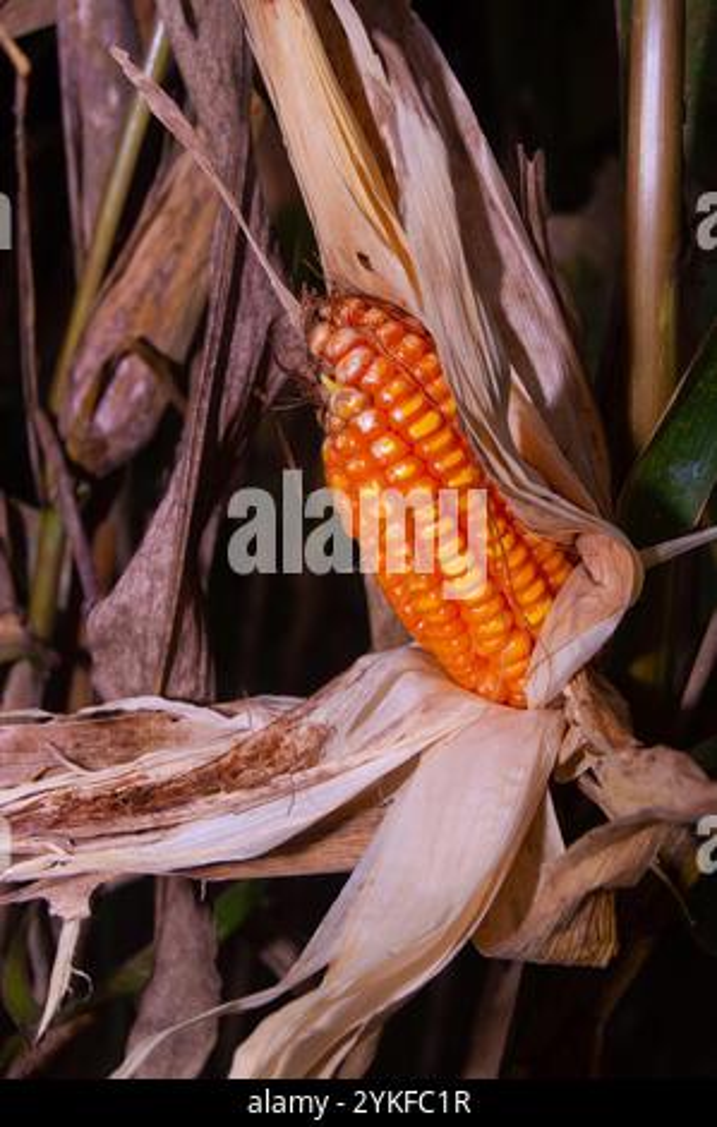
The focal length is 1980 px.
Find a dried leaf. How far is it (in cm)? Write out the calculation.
Pixel: (200, 459)
Opposite edges: (152, 684), (233, 22)
Size in pixels = √((233 − 152)² + (684 − 22)²) = 667 px
True size ≈ 25.3 cm
Distance = focal length × true size / size in pixels = 1980 × 25.3 / 667 = 75.1 cm
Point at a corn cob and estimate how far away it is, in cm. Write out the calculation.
Pixel: (430, 456)
Opposite edges: (339, 298), (521, 706)
Size in pixels = √((521 − 339)² + (706 − 298)²) = 447 px
True size ≈ 14.9 cm
Distance = focal length × true size / size in pixels = 1980 × 14.9 / 447 = 66.0 cm
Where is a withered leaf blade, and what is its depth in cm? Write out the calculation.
Pixel: (147, 317)
Opposite edges: (89, 471), (197, 171)
Size in pixels = √((197 − 89)² + (471 − 171)²) = 319 px
True size ≈ 14.0 cm
Distance = focal length × true size / size in pixels = 1980 × 14.0 / 319 = 86.9 cm
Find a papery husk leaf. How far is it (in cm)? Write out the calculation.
Pixel: (375, 914)
Opposite edges: (264, 1077), (547, 713)
Size in pixels = √((547 − 264)² + (1077 − 713)²) = 461 px
True size ≈ 15.5 cm
Distance = focal length × true size / size in pixels = 1980 × 15.5 / 461 = 66.6 cm
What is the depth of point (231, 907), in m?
0.883
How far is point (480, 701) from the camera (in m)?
0.695
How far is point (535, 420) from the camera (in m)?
0.675
